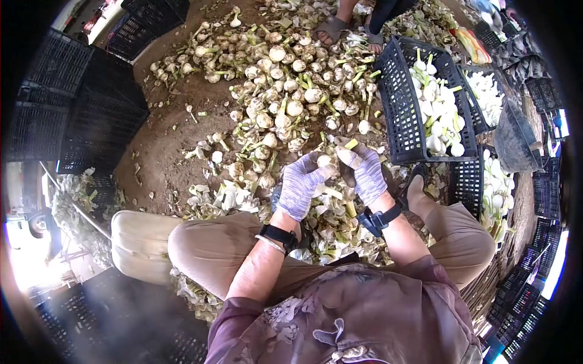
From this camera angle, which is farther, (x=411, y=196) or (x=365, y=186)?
(x=411, y=196)

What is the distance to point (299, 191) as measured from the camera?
12.39 inches

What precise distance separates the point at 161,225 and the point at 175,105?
543 mm

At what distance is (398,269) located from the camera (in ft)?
0.951

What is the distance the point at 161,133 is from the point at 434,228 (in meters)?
1.137

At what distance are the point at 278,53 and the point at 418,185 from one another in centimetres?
69.5

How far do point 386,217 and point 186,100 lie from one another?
2.851ft

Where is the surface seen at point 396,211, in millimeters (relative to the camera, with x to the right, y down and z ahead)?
(204, 56, 312)

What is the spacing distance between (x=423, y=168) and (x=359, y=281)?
1.925 feet

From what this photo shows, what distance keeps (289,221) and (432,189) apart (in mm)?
669

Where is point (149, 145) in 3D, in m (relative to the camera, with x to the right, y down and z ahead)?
(-0.697, -0.188, 0.718)

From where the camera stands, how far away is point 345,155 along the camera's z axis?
1.040 feet

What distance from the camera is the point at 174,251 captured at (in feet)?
0.945

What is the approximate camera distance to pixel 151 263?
1.838 feet

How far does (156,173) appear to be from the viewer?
718mm

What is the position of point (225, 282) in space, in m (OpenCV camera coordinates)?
(-0.125, 0.194, 0.310)

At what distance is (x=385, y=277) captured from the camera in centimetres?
21.9

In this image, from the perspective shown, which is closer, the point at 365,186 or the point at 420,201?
the point at 365,186

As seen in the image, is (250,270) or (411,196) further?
(411,196)

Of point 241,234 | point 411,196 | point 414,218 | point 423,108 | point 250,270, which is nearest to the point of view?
point 250,270

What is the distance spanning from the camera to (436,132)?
0.476 metres

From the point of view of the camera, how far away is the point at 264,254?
0.996 ft

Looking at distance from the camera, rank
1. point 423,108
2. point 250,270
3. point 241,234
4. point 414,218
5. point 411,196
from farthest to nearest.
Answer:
point 414,218
point 411,196
point 423,108
point 241,234
point 250,270
